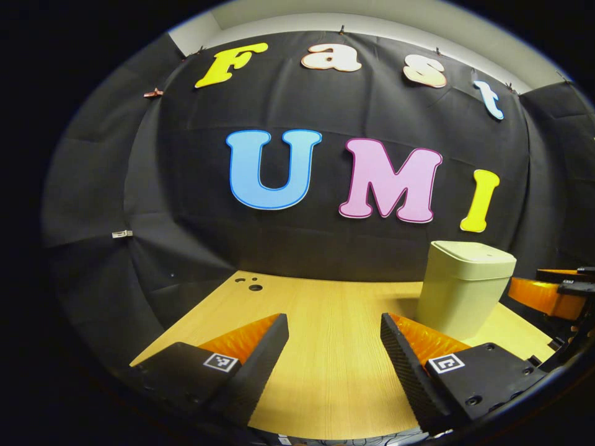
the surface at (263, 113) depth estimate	24 in.
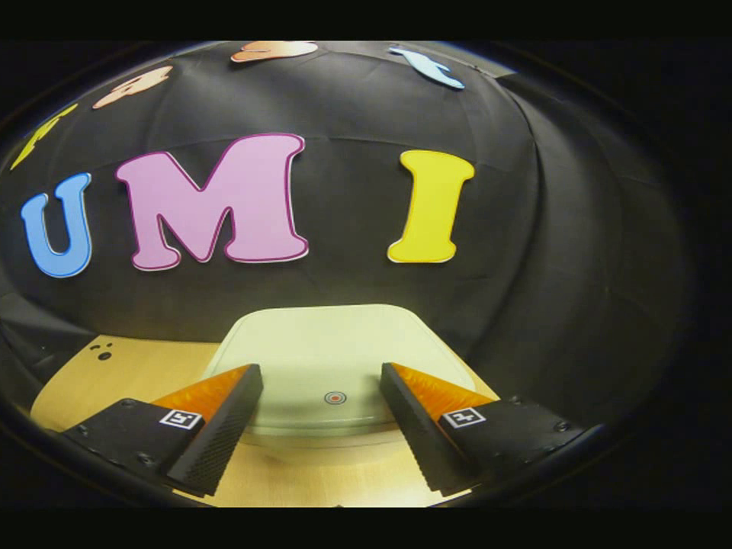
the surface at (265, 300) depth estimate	19 in.
